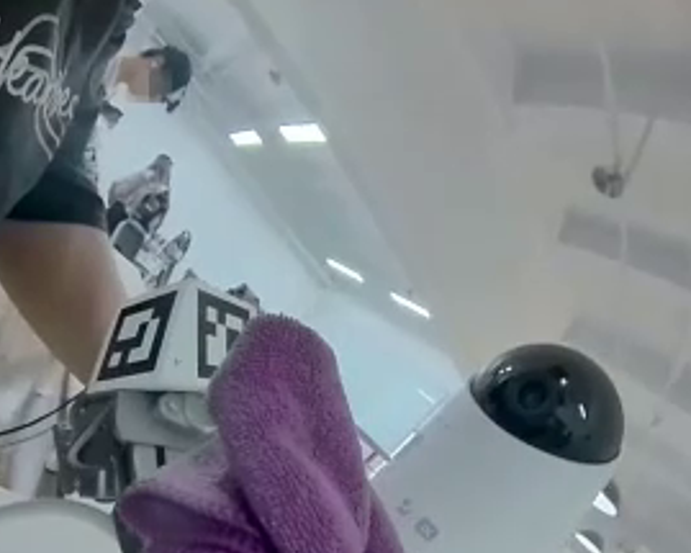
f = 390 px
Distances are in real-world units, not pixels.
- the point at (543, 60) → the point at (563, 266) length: 2.3 meters
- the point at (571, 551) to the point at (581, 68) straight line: 7.4 meters
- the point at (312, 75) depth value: 2.4 meters
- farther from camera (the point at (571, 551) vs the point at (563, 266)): The point at (571, 551)
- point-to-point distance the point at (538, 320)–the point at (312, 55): 3.8 meters
